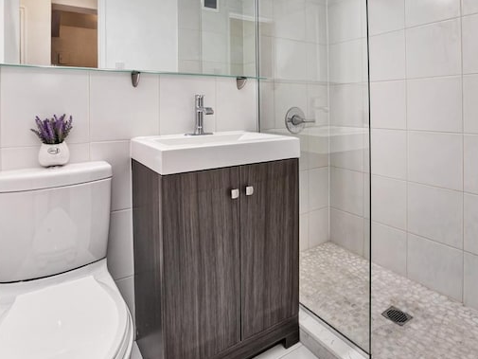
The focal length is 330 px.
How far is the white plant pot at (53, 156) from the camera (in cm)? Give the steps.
Edges: (38, 154), (70, 154)
Actual size ~ 11.8 cm
Apparent size = 70 - 38 = 32 px
Depth = focal length * actual size / apparent size = 330 * 11.8 / 32 = 121.7 cm
